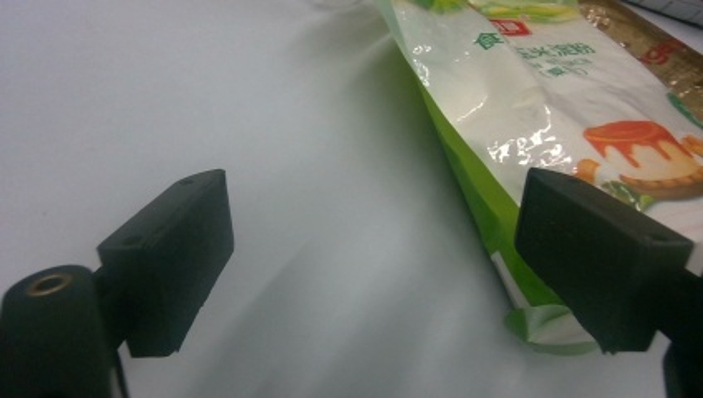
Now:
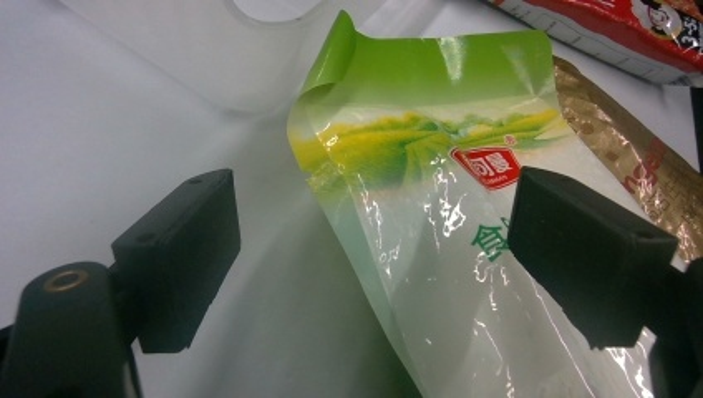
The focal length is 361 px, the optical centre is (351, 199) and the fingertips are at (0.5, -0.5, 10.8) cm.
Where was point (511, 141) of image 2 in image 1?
[525, 18]
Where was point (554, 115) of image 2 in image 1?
[568, 10]
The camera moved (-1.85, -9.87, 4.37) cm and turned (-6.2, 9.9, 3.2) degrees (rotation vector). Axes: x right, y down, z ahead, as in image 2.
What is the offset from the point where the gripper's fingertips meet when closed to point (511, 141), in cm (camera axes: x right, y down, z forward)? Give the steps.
Same point in image 1: (525, 18)
Lens distortion: small
With the camera's turn undone = (525, 18) rotated by (6.2, -9.9, -3.2) degrees = (450, -28)
Shift in y = -28 − 141 = -169 px
Pixels from centre = -28 − 199 = -227 px
Depth = (focal length × move down − pixels from centre × move ahead) ÷ shift = (361 × (-9.87) − (-227) × 4.37) ÷ (-169) = (-3563.07 − (-991.99)) ÷ (-169) = -2571.08 ÷ (-169) = 15.2 cm
Right of the camera = (x − centre x) × depth ÷ focal length = (511 − 351) × 15.2 ÷ 361 = 6.7 cm
Down from the camera = (y − centre y) × depth ÷ focal length = (141 − 199) × 15.2 ÷ 361 = -2.4 cm
Offset = (right, down, depth) − fingertips = (6.7, -2.4, 15.2) − (0.5, -0.5, 10.8) = (6.2, -1.9, 4.4) cm
Would the fingertips close on that exact spot? no
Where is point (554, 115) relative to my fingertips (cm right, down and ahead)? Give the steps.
Same point in image 1: (568, 10)
Lens distortion: small
With the camera's turn undone = (568, 10) rotated by (6.2, -9.9, -3.2) degrees = (490, -35)
Shift in y = -35 − 115 = -150 px
Pixels from centre = -35 − 199 = -234 px
Depth = (focal length × move down − pixels from centre × move ahead) ÷ shift = (361 × (-9.87) − (-234) × 4.37) ÷ (-150) = (-3563.07 − (-1022.58)) ÷ (-150) = -2540.49 ÷ (-150) = 16.9 cm
Right of the camera = (x − centre x) × depth ÷ focal length = (554 − 351) × 16.9 ÷ 361 = 9.5 cm
Down from the camera = (y − centre y) × depth ÷ focal length = (115 − 199) × 16.9 ÷ 361 = -3.9 cm
Offset = (right, down, depth) − fingertips = (9.5, -3.9, 16.9) − (0.5, -0.5, 10.8) = (9.0, -3.4, 6.1) cm
Would the fingertips close on that exact spot? no
